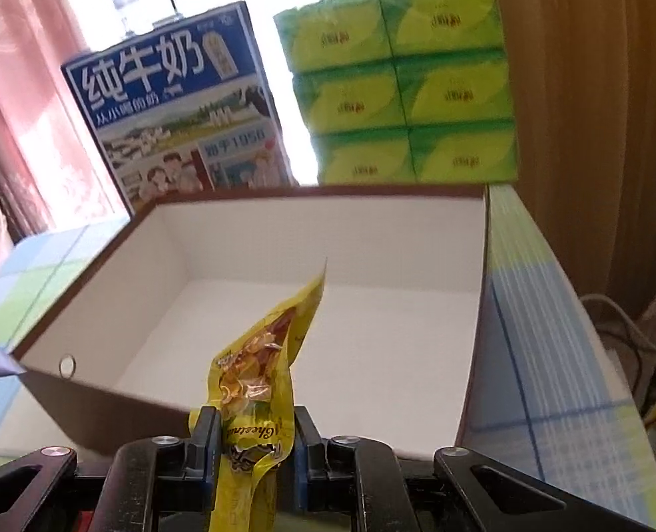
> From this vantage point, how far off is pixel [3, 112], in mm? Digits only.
1386
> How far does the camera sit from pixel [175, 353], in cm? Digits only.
48.0
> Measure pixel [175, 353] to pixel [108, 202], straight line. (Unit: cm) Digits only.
139.6
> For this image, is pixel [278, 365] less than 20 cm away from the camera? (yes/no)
Yes.
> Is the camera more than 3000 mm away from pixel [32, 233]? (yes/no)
No.
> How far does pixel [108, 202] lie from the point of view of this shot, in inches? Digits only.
66.1
